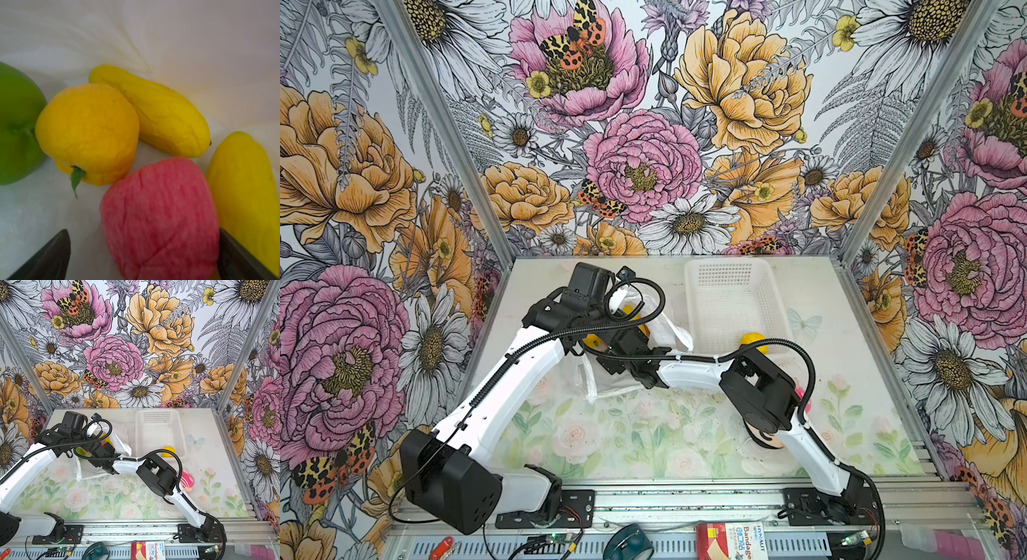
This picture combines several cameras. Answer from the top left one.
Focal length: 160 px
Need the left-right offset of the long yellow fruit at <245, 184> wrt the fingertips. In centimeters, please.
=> 7.3 cm to the right
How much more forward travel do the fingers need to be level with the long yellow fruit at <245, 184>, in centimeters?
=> 2.5 cm
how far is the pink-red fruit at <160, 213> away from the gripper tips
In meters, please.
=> 0.033 m
